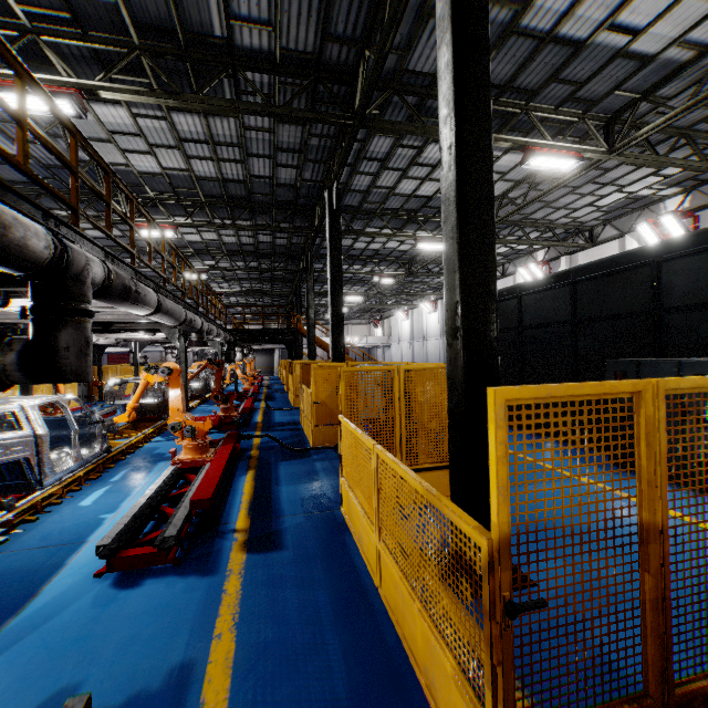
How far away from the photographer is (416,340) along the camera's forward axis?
4312 cm

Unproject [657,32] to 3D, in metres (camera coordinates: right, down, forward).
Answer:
(6.52, -6.90, 7.60)

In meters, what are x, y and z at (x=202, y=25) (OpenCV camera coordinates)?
(-3.05, -6.63, 7.16)

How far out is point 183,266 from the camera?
10.5 m

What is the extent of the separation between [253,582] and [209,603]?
472 mm

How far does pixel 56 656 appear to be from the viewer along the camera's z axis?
9.65ft

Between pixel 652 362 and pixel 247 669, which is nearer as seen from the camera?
pixel 247 669

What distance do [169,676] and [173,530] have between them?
176cm

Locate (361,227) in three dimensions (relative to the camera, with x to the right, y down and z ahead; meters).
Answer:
(0.38, -6.67, 18.64)

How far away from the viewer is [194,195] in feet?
47.5

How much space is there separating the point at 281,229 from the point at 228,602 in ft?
47.8

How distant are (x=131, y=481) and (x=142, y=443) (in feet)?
11.7

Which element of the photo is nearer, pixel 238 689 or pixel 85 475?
pixel 238 689

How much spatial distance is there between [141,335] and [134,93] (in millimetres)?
8761

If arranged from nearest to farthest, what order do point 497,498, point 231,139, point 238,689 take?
1. point 497,498
2. point 238,689
3. point 231,139

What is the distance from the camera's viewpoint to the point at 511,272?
25.9 m

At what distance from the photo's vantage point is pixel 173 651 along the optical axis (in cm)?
296

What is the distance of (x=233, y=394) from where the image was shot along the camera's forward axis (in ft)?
42.2

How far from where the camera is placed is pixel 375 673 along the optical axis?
2.71 m

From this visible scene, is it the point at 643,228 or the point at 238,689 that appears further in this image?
the point at 643,228

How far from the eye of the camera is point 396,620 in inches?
124

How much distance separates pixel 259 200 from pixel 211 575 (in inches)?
575

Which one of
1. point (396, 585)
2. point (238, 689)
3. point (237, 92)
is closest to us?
point (238, 689)
